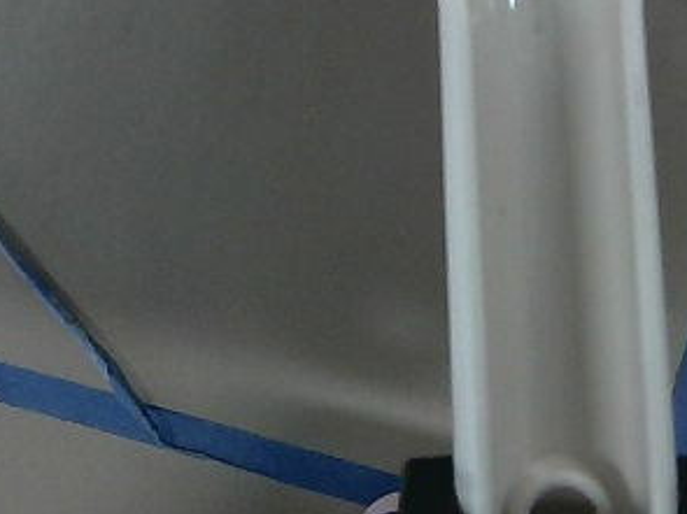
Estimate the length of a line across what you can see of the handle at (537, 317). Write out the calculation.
True size ≈ 2.8 cm
Opposite edges: (453, 322), (662, 312)
Apparent size = √((662 − 453)² + (322 − 312)²) = 209 px
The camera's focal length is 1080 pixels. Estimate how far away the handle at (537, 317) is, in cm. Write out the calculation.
Distance = focal length × true size ÷ apparent size = 1080 × 2.8 ÷ 209 = 14.5 cm
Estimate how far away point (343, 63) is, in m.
0.254
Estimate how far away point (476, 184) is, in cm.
15.2
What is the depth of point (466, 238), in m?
0.150
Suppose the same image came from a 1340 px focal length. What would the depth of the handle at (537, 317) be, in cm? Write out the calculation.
Distance = focal length × true size ÷ apparent size = 1340 × 2.8 ÷ 209 = 18.0 cm
